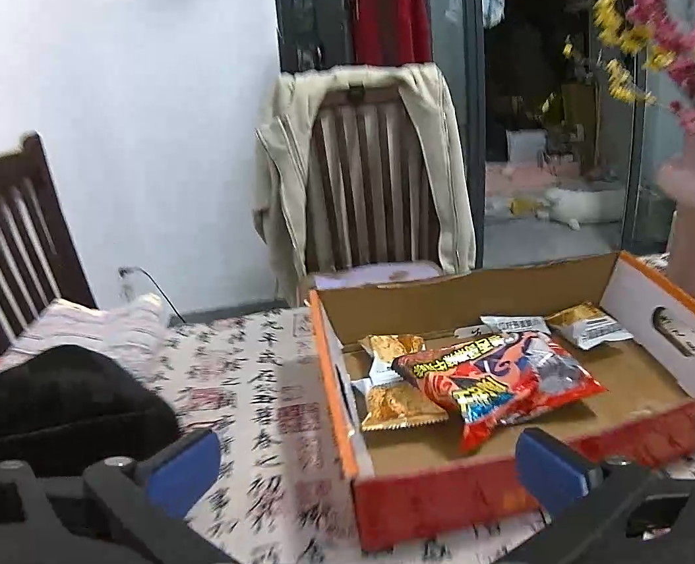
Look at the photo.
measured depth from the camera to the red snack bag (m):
0.357
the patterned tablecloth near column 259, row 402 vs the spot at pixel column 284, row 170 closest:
patterned tablecloth near column 259, row 402
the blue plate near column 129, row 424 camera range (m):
not found
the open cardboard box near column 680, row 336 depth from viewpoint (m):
0.372
